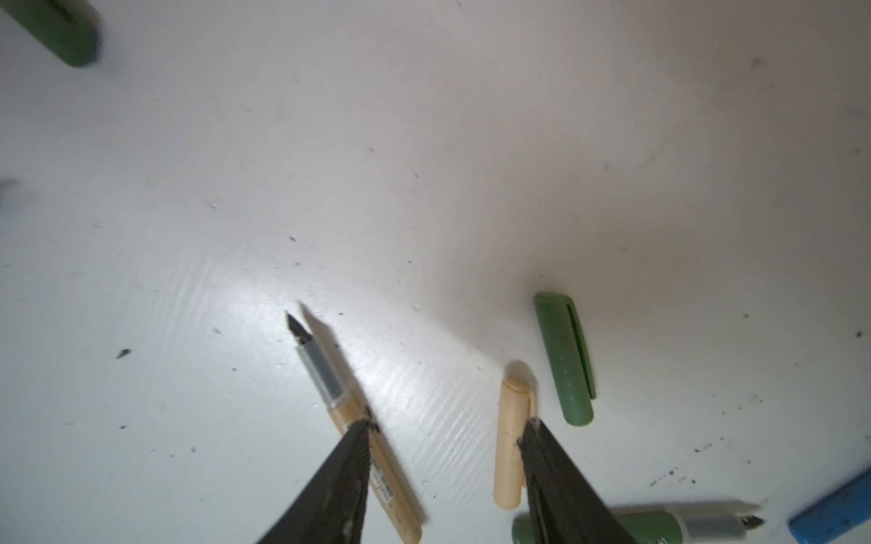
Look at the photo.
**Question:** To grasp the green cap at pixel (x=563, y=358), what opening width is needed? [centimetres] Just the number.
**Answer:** 1.9

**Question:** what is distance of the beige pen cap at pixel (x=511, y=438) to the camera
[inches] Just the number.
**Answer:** 5.6

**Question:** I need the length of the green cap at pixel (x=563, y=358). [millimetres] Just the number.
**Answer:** 59

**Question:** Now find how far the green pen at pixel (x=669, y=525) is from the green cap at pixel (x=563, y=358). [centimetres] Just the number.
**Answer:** 9.9

